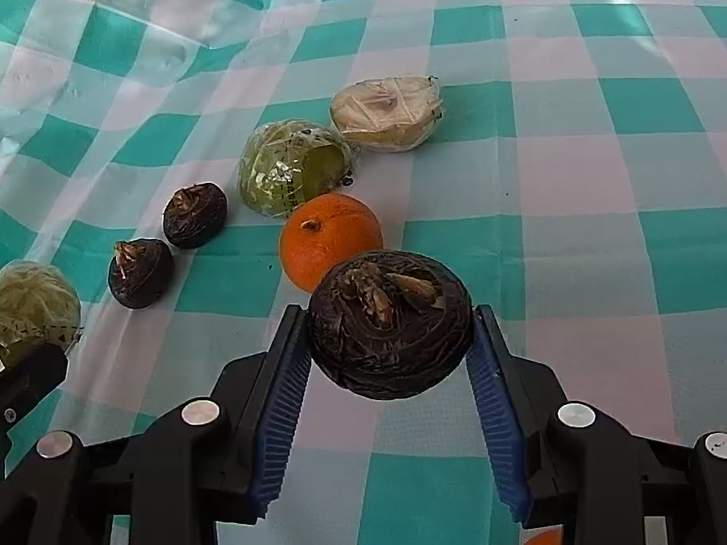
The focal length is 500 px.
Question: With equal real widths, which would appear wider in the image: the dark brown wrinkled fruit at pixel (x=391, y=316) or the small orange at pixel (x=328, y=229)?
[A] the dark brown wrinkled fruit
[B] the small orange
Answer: [A] the dark brown wrinkled fruit

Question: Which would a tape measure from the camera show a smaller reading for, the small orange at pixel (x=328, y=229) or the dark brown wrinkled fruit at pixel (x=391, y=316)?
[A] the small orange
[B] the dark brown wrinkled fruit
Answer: [B] the dark brown wrinkled fruit

